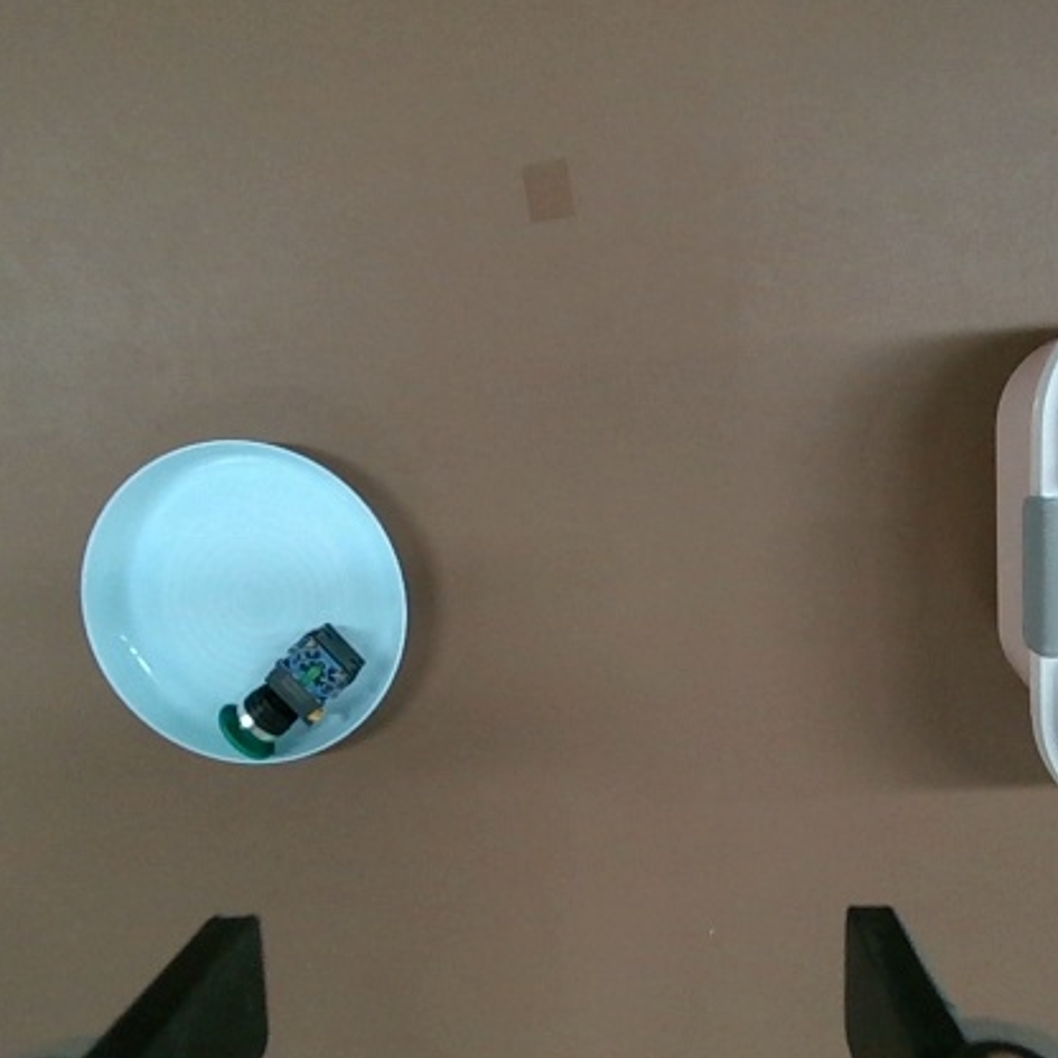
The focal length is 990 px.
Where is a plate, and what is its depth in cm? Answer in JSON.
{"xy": [227, 548], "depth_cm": 56.3}
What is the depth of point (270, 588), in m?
0.565
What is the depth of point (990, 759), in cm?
56.6
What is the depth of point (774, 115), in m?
0.511
